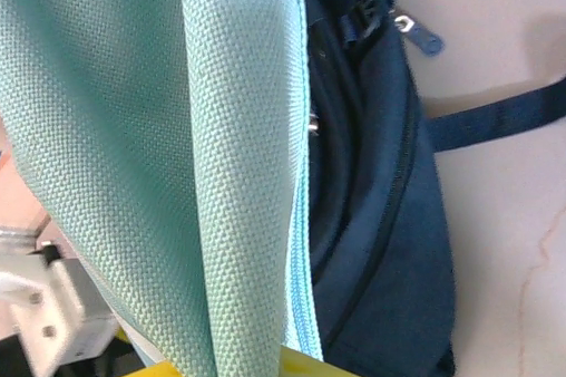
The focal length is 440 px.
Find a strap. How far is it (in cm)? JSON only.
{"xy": [523, 113], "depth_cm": 26.2}
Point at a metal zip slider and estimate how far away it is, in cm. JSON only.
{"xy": [421, 37], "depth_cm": 31.6}
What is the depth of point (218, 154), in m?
0.064
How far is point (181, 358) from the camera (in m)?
0.067
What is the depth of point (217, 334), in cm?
6.5
